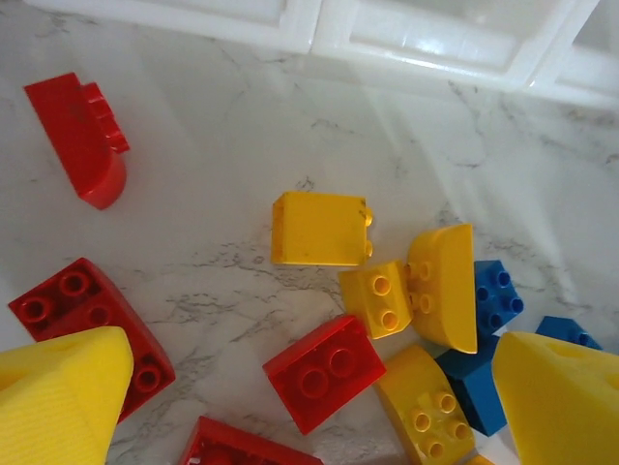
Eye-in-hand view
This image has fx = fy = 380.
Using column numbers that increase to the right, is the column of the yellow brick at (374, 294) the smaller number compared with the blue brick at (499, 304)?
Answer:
Yes.
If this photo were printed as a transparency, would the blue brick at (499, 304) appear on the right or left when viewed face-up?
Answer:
Right.
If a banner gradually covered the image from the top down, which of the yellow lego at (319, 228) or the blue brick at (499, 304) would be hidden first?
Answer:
The yellow lego.
